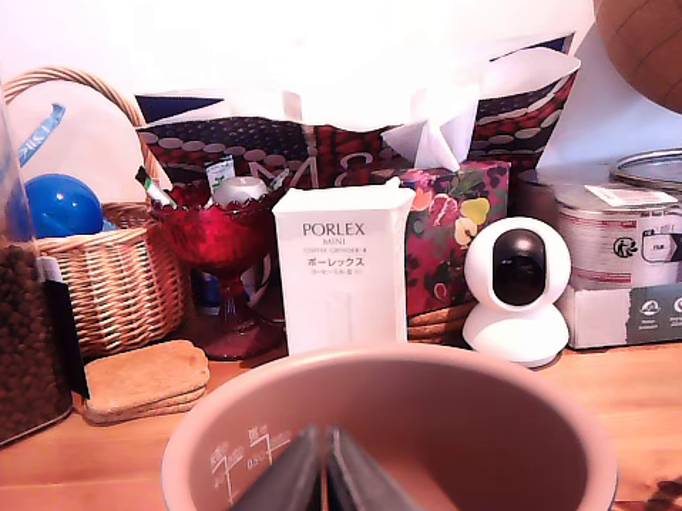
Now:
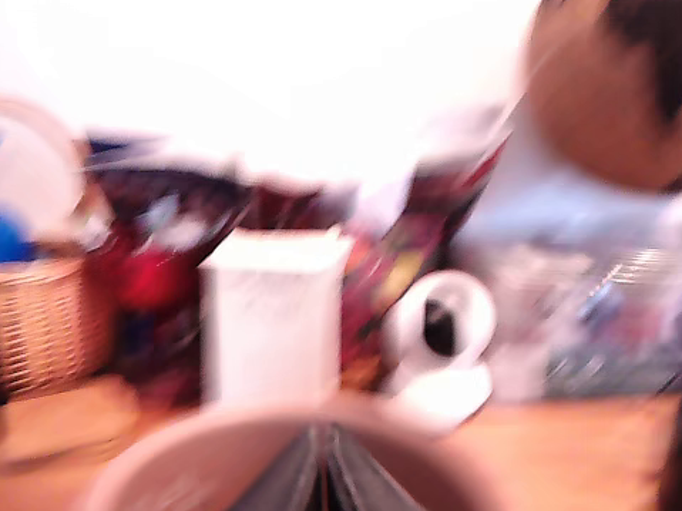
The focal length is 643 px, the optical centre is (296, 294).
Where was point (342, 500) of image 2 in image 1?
on the gripper
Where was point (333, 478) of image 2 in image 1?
on the gripper
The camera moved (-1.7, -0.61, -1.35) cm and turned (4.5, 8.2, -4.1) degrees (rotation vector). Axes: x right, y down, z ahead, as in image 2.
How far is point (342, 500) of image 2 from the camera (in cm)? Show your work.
In image 1: it moves with the camera, so can't triangulate
Estimated depth ≈ 10.3 cm
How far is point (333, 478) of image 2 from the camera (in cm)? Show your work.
In image 1: it moves with the camera, so can't triangulate
Estimated depth ≈ 11.0 cm
